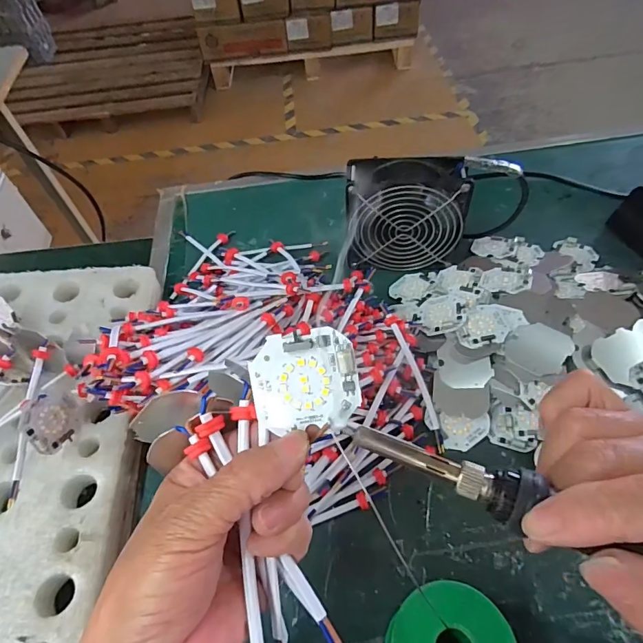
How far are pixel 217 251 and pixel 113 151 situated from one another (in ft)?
6.143

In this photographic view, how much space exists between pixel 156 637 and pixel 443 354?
1.013ft

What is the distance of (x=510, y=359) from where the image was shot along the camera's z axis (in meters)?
0.388

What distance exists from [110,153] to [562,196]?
6.771 ft

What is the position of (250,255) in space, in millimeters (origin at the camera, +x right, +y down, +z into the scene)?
(-82, -77, 516)

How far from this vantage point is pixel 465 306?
426mm

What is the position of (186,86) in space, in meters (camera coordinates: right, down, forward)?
(-0.632, -1.104, 2.076)

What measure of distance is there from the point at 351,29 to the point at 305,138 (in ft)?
2.132

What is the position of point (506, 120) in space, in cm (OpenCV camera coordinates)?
(79.9, -87.0, 191.0)

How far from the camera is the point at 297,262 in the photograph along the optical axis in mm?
503

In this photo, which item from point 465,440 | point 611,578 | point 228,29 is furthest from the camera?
point 228,29

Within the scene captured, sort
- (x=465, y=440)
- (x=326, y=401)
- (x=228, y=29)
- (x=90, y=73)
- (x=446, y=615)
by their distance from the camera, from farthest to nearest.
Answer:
(x=90, y=73) > (x=228, y=29) > (x=465, y=440) > (x=446, y=615) > (x=326, y=401)

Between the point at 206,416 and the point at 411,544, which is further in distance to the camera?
the point at 411,544

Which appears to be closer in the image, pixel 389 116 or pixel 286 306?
pixel 286 306

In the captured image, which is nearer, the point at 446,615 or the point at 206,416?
the point at 206,416

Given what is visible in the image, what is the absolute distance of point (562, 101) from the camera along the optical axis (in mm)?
2160

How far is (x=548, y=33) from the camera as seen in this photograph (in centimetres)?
210.4

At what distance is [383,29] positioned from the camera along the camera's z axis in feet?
6.859

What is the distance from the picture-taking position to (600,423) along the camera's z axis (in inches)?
6.88

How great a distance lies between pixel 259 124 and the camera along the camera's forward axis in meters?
2.054

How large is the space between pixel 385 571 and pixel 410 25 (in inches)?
92.09

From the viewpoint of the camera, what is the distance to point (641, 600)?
13.3cm

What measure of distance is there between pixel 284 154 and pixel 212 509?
180.9 cm
